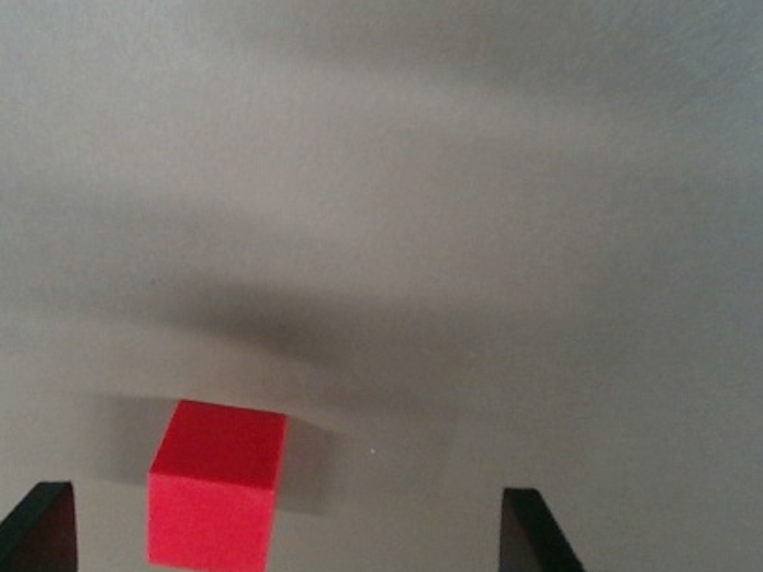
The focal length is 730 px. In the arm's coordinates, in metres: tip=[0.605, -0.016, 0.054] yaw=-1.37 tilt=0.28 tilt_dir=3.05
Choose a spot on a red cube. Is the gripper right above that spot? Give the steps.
Red cube: at (213, 470)
Spot straight below the gripper: (314, 400)
Gap right in the image ≈ -0.025 m
Gap up in the image ≈ -0.006 m
Image right, in the arm's axes = (cos(yaw), sin(yaw)) = (cos(-1.37), sin(-1.37)) = (0.199, -0.980)
Image up, in the arm's axes = (-sin(yaw), cos(yaw)) = (0.980, 0.199)
Move = gap right × image right + gap up × image up = -0.025 × (0.199, -0.980) + (-0.006) × (0.980, 0.199) = (-0.011, 0.023) m
Goal = tip + move = (0.605, -0.016) + (-0.011, 0.023) = (0.594, 0.007) m
Length of the move = √((-0.011)² + 0.023²) = 0.025 m
Lined up (within 0.02 m)? 0.025 ≥ 0.02, so no
